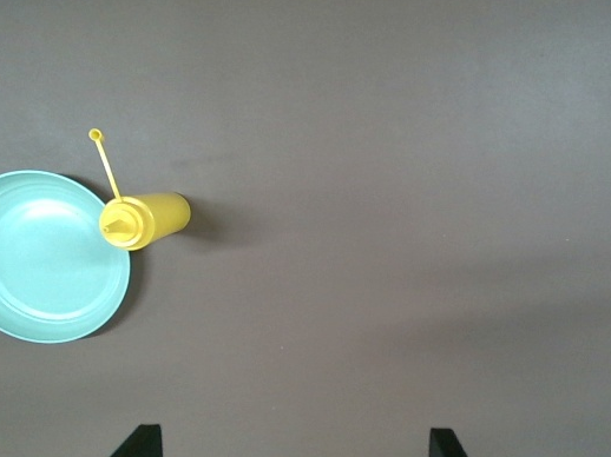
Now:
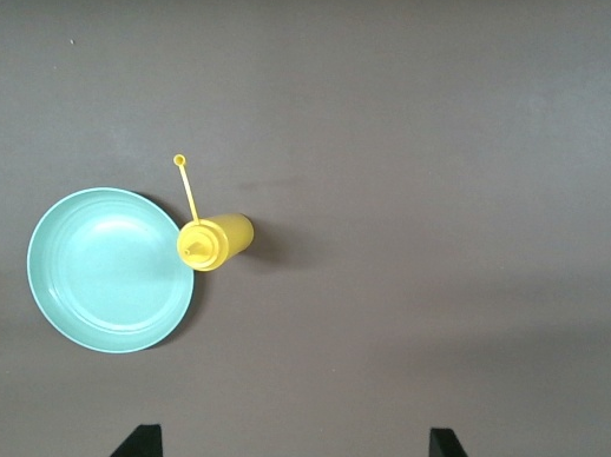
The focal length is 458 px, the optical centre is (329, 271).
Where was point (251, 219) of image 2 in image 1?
[186, 197]
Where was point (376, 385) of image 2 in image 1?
[326, 360]
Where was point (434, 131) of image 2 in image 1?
[369, 99]
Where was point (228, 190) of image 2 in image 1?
[160, 168]
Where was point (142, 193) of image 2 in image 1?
[69, 175]
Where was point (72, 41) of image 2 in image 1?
out of view
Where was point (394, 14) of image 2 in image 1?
out of view
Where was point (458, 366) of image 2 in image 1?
[406, 336]
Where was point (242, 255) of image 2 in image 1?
[180, 234]
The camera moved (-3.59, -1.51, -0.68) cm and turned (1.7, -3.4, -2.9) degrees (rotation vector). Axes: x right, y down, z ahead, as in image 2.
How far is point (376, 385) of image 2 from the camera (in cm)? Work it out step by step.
Match in image 1: (326, 360)
Lens distortion: small
Corrected for the turn = (326, 360) rotated by (-1.7, 3.4, 2.9) degrees = (348, 375)
Parallax in x = 348 - 376 = -28 px
Pixels from centre = 348 - 329 = 19 px
Depth = (focal length · move right - pixels from centre · move ahead) / parallax = (458 · (-3.59) - 19 · (-0.68)) / (-28) = (-1644.22 - (-12.92)) / (-28) = -1631.3 / (-28) = 58.3 cm
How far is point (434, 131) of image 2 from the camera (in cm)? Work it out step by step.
Match in image 1: (369, 99)
Lens distortion: small
Corrected for the turn = (369, 99) rotated by (-1.7, 3.4, 2.9) degrees = (404, 116)
Parallax in x = 404 - 434 = -30 px
Pixels from centre = 404 - 329 = 75 px
Depth = (focal length · move right - pixels from centre · move ahead) / parallax = (458 · (-3.59) - 75 · (-0.68)) / (-30) = (-1644.22 - (-51)) / (-30) = -1593.22 / (-30) = 53.1 cm
